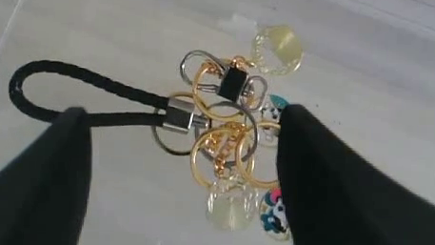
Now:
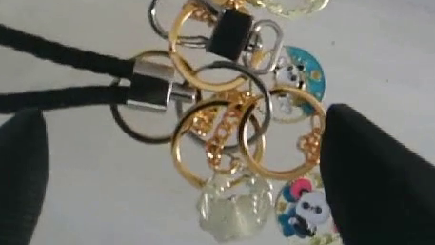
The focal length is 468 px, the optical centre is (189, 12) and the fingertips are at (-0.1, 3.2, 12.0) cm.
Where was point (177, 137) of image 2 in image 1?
[194, 151]
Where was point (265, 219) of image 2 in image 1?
[251, 216]
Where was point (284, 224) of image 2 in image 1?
[264, 221]
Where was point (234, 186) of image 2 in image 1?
[231, 190]
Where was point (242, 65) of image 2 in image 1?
[239, 104]
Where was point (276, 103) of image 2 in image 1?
[262, 133]
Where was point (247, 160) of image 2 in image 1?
[241, 172]
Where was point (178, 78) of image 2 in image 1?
[197, 111]
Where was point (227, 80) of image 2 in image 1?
[230, 114]
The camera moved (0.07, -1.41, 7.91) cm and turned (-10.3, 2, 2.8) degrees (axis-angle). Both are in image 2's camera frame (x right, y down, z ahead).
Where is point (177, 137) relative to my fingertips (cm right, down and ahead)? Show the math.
In image 1: (194, 151)
Lens distortion: small
Corrected for the turn = (194, 151) rotated by (10.3, -2, -2.8) degrees = (182, 63)
Parallax in y = 63 − 137 = -74 px
Pixels from centre = 63 − 12 = 51 px
Depth = (focal length × move down − pixels from centre × move ahead) / parallax = (468 × (-1.41) − 51 × 7.91) / (-74) = (-659.88 − 403.41) / (-74) = -1063.29 / (-74) = 14.4 cm
Right of the camera = (x − centre x) × depth / focal length = (177 − 189) × 14.4 / 468 = -0.4 cm
Down from the camera = (y − centre y) × depth / focal length = (137 − 12) × 14.4 / 468 = 3.8 cm
From the fingertips = (right, down, depth) − fingertips = (-0.4, 3.8, 14.4) − (-0.1, 3.2, 12.0) = (-0.3, 0.6, 2.4) cm
Is that point where the fingertips would close? no
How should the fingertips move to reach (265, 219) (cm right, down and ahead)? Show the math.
In image 1: (251, 216)
Lens distortion: small
Corrected for the turn = (251, 216) rotated by (10.3, -2, -2.8) degrees = (239, 119)
Parallax in y = 119 − 219 = -100 px
Pixels from centre = 119 − 12 = 107 px
Depth = (focal length × move down − pixels from centre × move ahead) / parallax = (468 × (-1.41) − 107 × 7.91) / (-100) = (-659.88 − 846.37) / (-100) = -1506.25 / (-100) = 15.1 cm
Right of the camera = (x − centre x) × depth / focal length = (265 − 189) × 15.1 / 468 = 2.5 cm
Down from the camera = (y − centre y) × depth / focal length = (219 − 12) × 15.1 / 468 = 6.7 cm
From the fingertips = (right, down, depth) − fingertips = (2.5, 6.7, 15.1) − (-0.1, 3.2, 12.0) = (2.6, 3.5, 3.1) cm
Is that point where the fingertips would close? no
